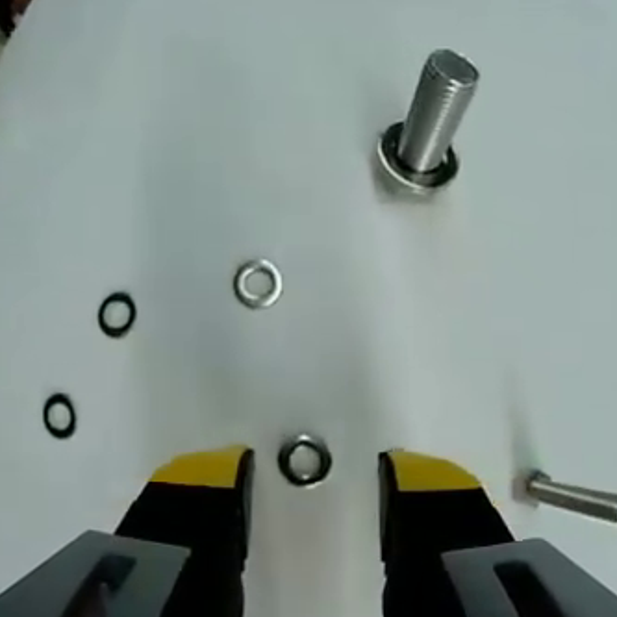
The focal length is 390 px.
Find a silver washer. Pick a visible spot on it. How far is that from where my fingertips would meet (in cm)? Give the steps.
Where the fingertips would meet: pixel (311, 464), depth ≈ 12.5 cm
Silver washer: pixel (258, 301), depth ≈ 15.2 cm
Ahead = object depth − fingertip depth = 15.2 − 12.5 = 2.7 cm
Right of the fingertips ≈ -2.0 cm
Down from the fingertips ≈ -5.5 cm
Total distance = √(ahead² + right² + down²) = √(2.7² + (-2.0)² + (-5.5)²) = 6.4 cm
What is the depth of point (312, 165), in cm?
17.1
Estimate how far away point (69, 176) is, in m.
0.173
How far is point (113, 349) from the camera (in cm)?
14.6
